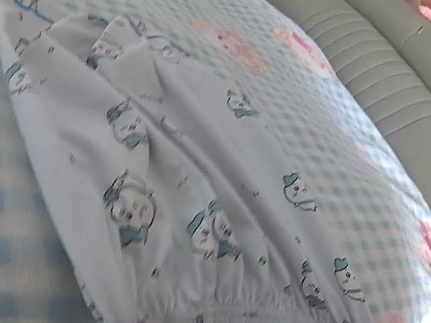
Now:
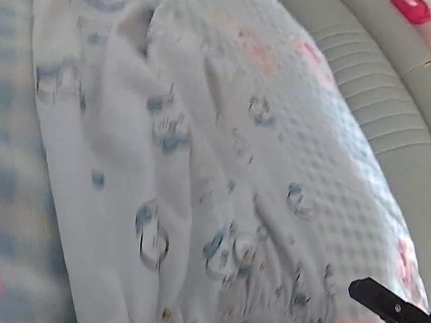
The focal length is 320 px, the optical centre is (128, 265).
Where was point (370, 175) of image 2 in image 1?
[382, 159]
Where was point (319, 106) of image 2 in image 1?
[316, 96]
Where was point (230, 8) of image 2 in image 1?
[207, 12]
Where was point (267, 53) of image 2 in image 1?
[251, 51]
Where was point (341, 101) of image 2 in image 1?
[340, 87]
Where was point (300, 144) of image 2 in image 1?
[297, 140]
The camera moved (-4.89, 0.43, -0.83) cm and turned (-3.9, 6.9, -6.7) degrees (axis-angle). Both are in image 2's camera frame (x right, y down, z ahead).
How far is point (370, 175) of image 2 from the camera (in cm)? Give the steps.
In image 1: (382, 159)
Lens distortion: too large to triangulate
Depth by eye ≈ 56.1 cm
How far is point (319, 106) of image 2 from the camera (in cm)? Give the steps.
In image 1: (316, 96)
Lens distortion: too large to triangulate
Depth by eye ≈ 54.2 cm
